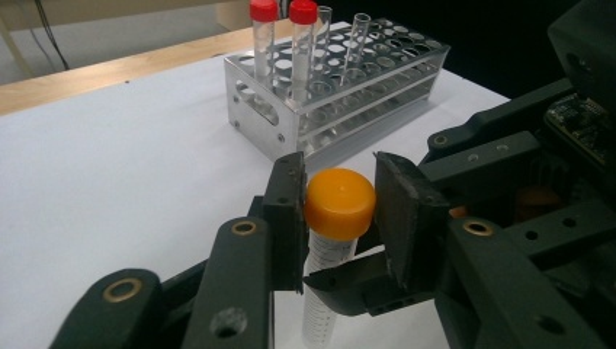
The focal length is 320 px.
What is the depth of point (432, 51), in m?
0.353
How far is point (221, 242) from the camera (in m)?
0.067
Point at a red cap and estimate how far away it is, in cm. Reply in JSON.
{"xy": [304, 18], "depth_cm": 23.3}
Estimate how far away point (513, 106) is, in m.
0.120
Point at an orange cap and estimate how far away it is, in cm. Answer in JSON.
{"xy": [340, 197], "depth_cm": 9.6}
